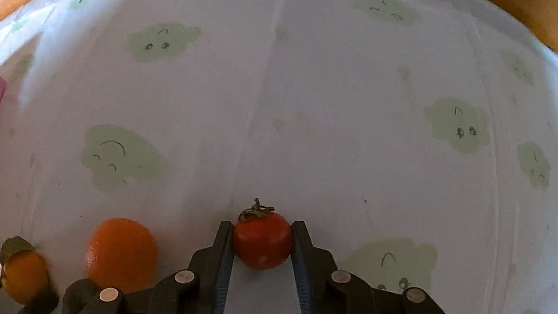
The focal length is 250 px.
[request] The tomato at 261,233 is how far from the camera?
[reply] About 10.6 centimetres.
[request] The tomato at 261,233 — how wide is it in reality?
[reply] About 2.9 centimetres.
[request] I'd like the distance from the camera to the orange at 122,250.
[reply] About 9.7 centimetres.
[request] What distance separates the orange at 122,250 from the tomato at 261,233?
[reply] About 6.5 centimetres.
